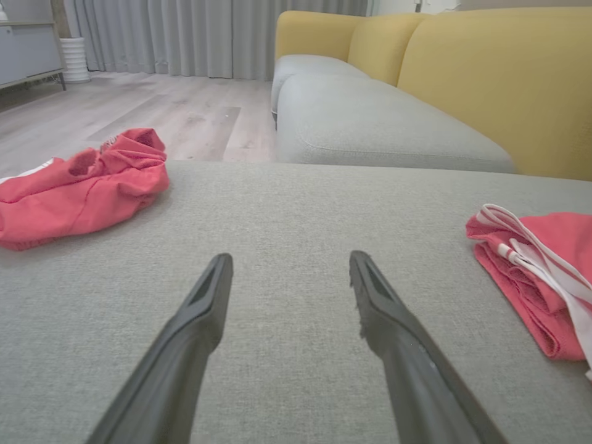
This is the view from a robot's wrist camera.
<question>Is it pixel <198, 365> or pixel <456, 54> that's farther from the camera?
1) pixel <198, 365> 2) pixel <456, 54></question>
<answer>2) pixel <456, 54></answer>
<question>What distance separates pixel <206, 141> from pixel <456, 54>?
1) 76.3 inches 2) 30.0 inches 3) 18.8 inches 4) 47.9 inches</question>
<answer>4) 47.9 inches</answer>
<question>Pixel <206, 141> is how far from the camera?
1) 38.9 inches 2) 23.1 inches 3) 65.3 inches</question>
<answer>3) 65.3 inches</answer>
<question>Looking at this photo, what's the depth of pixel <315, 332>?
1) 8.3 inches 2) 12.0 inches</question>
<answer>1) 8.3 inches</answer>
